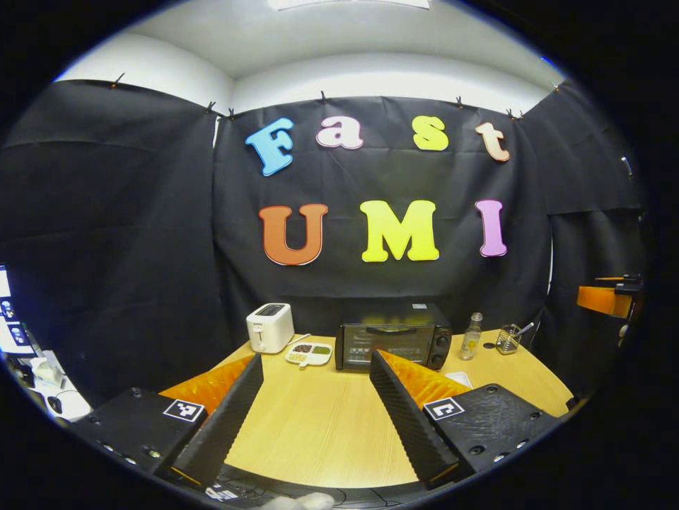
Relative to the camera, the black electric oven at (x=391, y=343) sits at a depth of 0.570 m.
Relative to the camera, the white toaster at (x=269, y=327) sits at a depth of 0.686 m.
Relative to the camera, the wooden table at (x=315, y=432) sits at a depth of 0.340 m.
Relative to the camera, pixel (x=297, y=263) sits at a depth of 0.951 m.
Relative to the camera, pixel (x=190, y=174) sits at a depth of 0.792 m.
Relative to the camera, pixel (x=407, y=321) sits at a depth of 0.578 m.
